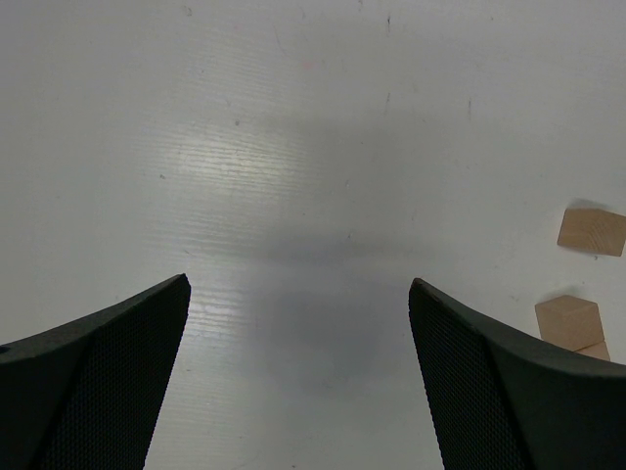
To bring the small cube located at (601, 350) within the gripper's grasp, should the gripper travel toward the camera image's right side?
yes
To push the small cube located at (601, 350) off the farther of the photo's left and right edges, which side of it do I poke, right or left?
right
